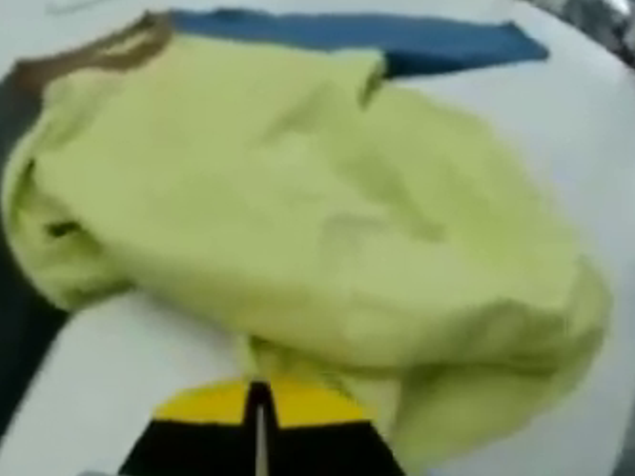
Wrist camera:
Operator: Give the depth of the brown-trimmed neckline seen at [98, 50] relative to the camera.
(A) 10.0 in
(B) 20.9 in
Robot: A
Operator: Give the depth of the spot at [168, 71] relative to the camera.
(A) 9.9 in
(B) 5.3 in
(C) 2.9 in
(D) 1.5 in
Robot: A
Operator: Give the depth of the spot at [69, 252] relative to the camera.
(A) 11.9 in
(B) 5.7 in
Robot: B
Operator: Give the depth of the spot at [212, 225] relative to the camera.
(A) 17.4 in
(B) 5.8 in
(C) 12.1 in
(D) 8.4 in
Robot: B
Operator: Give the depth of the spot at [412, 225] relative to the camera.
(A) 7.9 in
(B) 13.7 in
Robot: A
